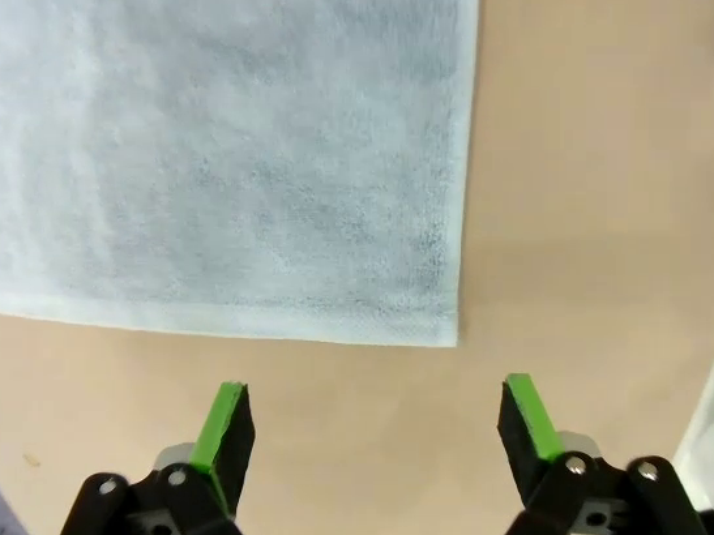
What is the distance between the camera and point <192, 372>?
=> roughly 0.251 m
Tell me how far into the scene the towel seen at <221, 137> sits, measured from the camera.
=> roughly 0.198 m
Tell me if point <564, 222> is beyond 0.08 m from the camera.
=> yes
I need to know which of point <18, 336> and point <251, 106> is farther from the camera.
=> point <18, 336>
